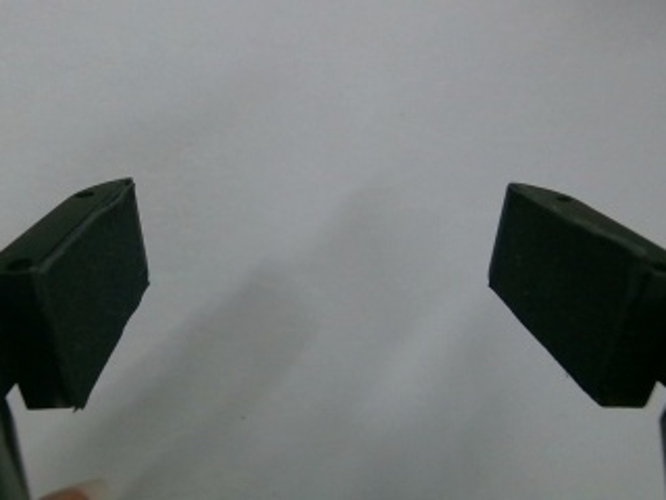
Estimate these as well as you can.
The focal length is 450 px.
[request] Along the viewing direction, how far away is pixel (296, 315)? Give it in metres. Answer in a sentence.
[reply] From the viewpoint of this photo, pixel (296, 315) is 0.14 metres away.
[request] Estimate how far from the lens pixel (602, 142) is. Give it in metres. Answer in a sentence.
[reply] The camera is separated from pixel (602, 142) by 0.19 metres.
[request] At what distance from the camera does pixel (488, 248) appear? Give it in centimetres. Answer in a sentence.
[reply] In camera coordinates, pixel (488, 248) has a depth of 16 centimetres.
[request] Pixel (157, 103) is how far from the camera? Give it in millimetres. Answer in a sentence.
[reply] Relative to the camera, pixel (157, 103) sits at a depth of 161 millimetres.
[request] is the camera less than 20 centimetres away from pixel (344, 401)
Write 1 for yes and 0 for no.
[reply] 1
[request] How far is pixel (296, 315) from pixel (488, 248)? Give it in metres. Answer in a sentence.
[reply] The distance from pixel (296, 315) to pixel (488, 248) is 0.07 metres.
